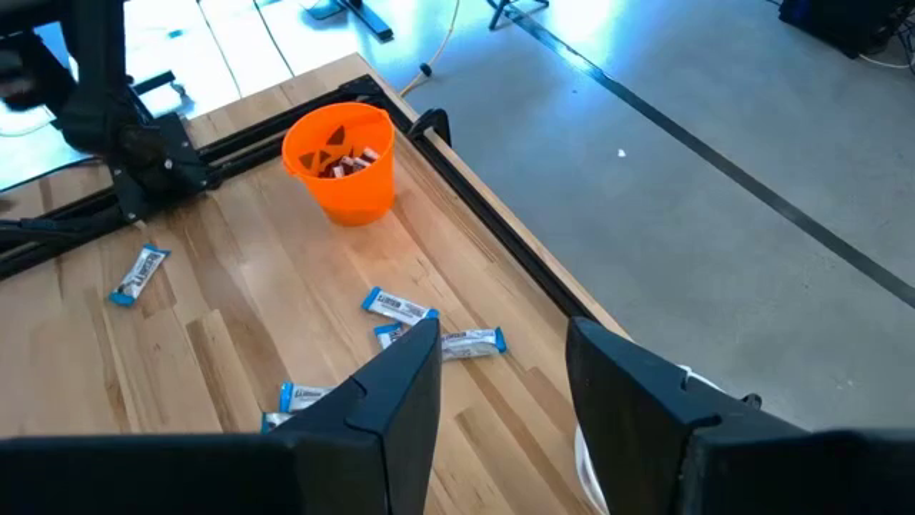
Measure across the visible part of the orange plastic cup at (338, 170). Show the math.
Physical size ≈ 16.8 cm
Edges: (338, 103), (338, 222)
Apparent size = 222 − 103 = 119 px
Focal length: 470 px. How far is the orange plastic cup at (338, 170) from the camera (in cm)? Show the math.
Distance = focal length × physical size ÷ apparent size = 470 × 16.8 ÷ 119 = 66.4 cm
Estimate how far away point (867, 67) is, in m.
2.17
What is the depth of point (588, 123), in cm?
204.4
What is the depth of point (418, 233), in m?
0.66
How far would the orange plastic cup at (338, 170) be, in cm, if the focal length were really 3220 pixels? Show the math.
Distance = focal length × physical size ÷ apparent size = 3220 × 16.8 ÷ 119 = 454.6 cm
